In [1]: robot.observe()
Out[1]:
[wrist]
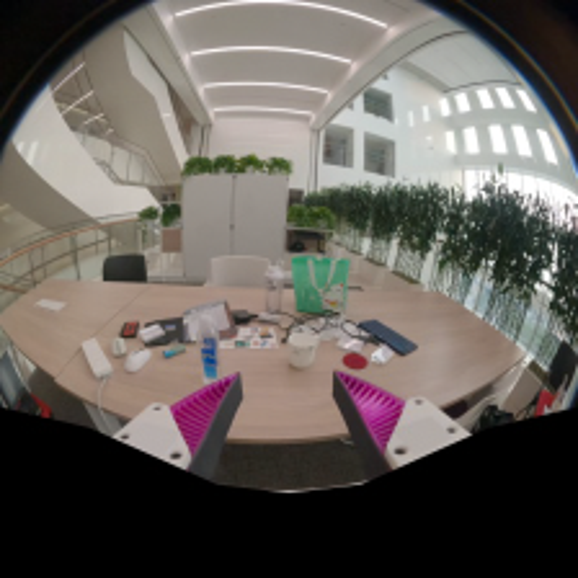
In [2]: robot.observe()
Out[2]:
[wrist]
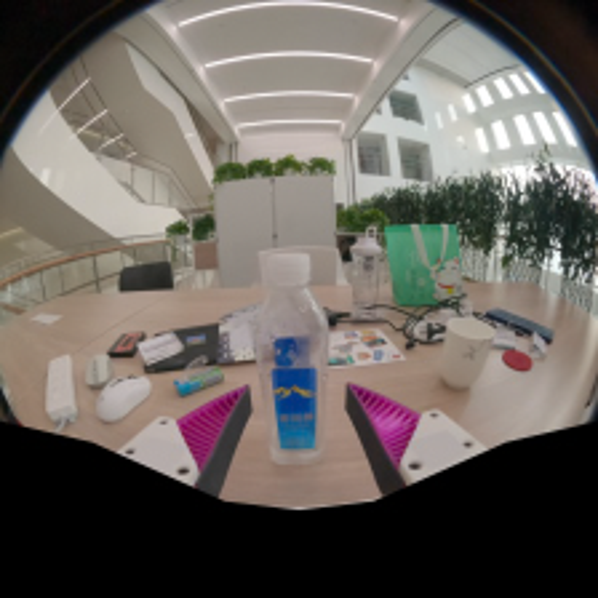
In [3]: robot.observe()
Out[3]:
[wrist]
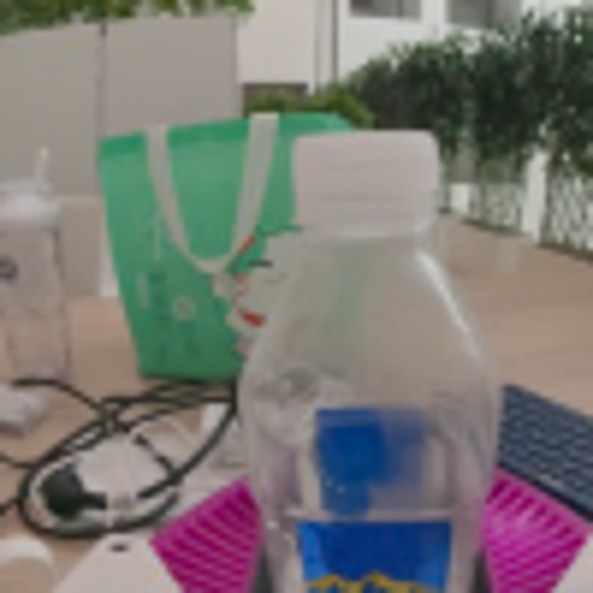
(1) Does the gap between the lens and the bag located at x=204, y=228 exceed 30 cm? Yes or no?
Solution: Yes.
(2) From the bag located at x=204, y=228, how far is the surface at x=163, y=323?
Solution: 11.0 cm.
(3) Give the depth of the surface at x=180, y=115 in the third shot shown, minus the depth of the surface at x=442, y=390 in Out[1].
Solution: 210.4 cm.
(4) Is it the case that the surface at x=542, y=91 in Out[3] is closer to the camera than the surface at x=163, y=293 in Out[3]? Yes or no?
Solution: No.
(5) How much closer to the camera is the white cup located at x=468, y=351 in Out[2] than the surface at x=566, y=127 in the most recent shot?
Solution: 229.5 cm.
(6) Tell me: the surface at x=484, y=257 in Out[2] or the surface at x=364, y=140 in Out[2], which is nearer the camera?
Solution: The surface at x=484, y=257 in Out[2].
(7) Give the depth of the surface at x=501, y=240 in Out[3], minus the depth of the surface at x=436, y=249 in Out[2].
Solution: 214.4 cm.
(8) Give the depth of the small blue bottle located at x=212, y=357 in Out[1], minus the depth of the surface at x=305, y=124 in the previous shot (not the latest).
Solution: -617.0 cm.
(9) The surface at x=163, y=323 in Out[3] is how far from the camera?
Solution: 51.8 cm.
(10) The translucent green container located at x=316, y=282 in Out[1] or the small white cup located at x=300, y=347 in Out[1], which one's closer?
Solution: The small white cup.
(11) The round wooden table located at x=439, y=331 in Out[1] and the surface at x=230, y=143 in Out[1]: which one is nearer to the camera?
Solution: The round wooden table located at x=439, y=331 in Out[1].
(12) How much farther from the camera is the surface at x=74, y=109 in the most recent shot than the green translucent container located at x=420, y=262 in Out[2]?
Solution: 189.1 cm.
